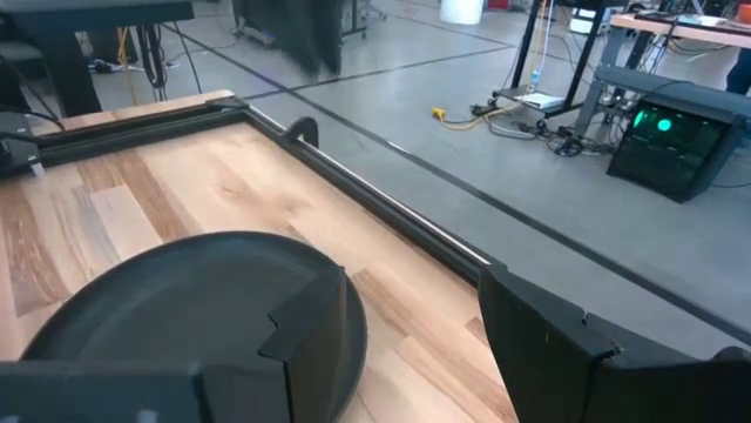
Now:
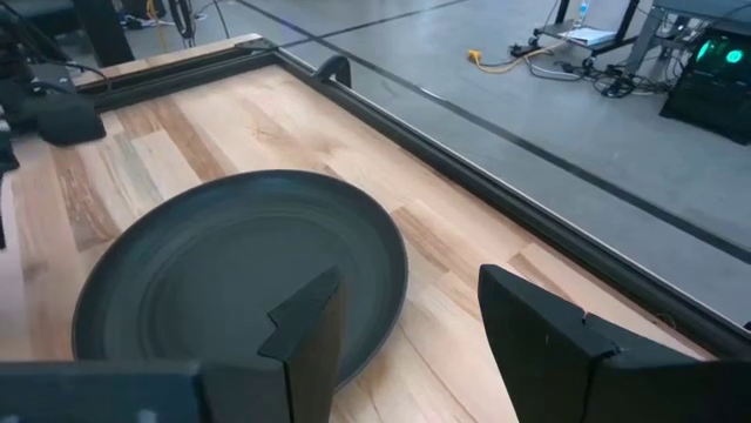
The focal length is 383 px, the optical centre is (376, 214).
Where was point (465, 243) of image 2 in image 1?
[424, 307]
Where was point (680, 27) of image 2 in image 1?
[618, 97]
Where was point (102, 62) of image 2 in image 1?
[66, 110]
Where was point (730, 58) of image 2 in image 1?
[661, 126]
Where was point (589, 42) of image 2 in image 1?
[542, 106]
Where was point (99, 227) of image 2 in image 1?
[44, 288]
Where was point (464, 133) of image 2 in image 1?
[428, 186]
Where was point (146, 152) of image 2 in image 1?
[104, 207]
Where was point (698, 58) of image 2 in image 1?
[635, 125]
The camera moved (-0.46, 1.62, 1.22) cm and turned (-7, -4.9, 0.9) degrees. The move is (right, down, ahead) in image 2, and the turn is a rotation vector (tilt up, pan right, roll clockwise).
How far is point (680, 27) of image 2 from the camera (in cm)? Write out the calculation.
Match in image 1: (618, 97)
Lens distortion: small
With the camera's turn undone = (618, 97) rotated by (7, 4.9, -0.9) degrees = (678, 30)
Parallax in y = 30 - 27 = 3 px, too small to triangulate
Depth ≈ 252.5 cm
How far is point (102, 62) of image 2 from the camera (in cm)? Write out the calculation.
Match in image 1: (66, 110)
Lens distortion: small
With the camera's turn undone = (66, 110) rotated by (7, 4.9, -0.9) degrees = (104, 71)
Parallax in y = 71 - 62 = 9 px, too small to triangulate
Depth ≈ 85.8 cm
